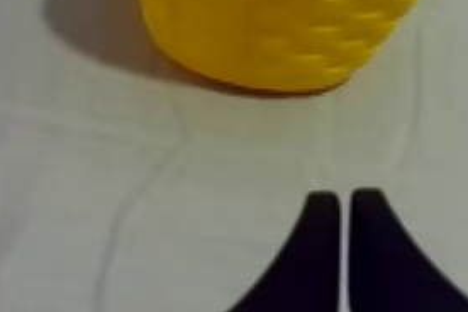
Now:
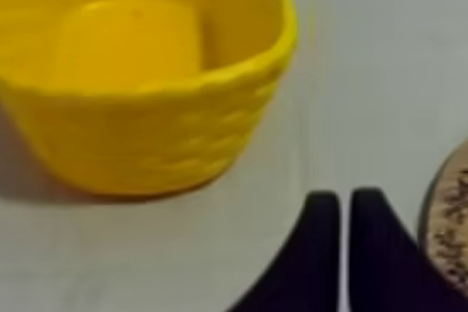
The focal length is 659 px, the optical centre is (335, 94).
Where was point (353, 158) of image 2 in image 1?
[464, 108]
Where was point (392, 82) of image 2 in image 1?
out of view
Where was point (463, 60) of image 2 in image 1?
out of view
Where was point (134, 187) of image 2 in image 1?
[245, 75]
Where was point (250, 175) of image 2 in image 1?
[360, 99]
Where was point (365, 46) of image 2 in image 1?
out of view
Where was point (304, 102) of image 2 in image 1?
[420, 49]
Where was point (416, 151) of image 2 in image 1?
out of view
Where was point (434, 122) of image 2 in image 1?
out of view
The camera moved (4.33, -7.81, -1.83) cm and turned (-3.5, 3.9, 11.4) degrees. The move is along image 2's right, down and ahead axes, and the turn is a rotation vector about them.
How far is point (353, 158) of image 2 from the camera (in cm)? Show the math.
Same point in image 1: (464, 108)
Lens distortion: small
Without the rotation = (464, 108) rotated by (3.5, -3.9, -11.4) degrees = (415, 47)
Parallax in y = 47 - 158 = -111 px
Pixels from centre = 47 - 94 = -47 px
Depth = (focal length × move down - pixels from centre × move ahead) / parallax = (659 × (-7.81) - (-47) × (-1.83)) / (-111) = (-5146.79 - 86.01) / (-111) = -5232.8 / (-111) = 47.1 cm
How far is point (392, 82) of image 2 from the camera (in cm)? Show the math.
Same point in image 1: out of view, so can't triangulate
Estimated depth ≈ 53.9 cm
